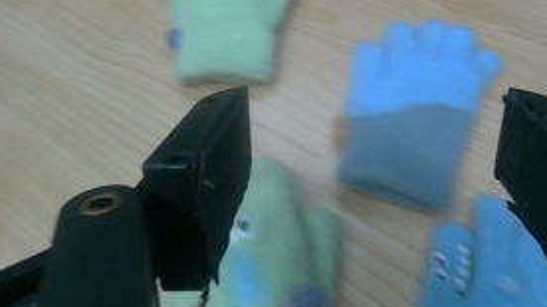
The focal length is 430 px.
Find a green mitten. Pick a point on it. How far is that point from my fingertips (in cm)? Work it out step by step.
Where the fingertips would meet: at (366, 123), depth: about 11.2 cm
Green mitten: at (228, 2), depth: about 27.6 cm
Forward = object depth - fingertip depth = 27.6 - 11.2 = 16.4 cm
Right of the fingertips: about -7.5 cm
Down from the fingertips: about -6.8 cm
Distance = sqrt(forward^2 + right^2 + down^2) = sqrt(16.4^2 + (-7.5)^2 + (-6.8)^2) = 19.3 cm
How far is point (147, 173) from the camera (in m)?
0.068
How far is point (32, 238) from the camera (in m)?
0.212
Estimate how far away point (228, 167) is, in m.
0.084
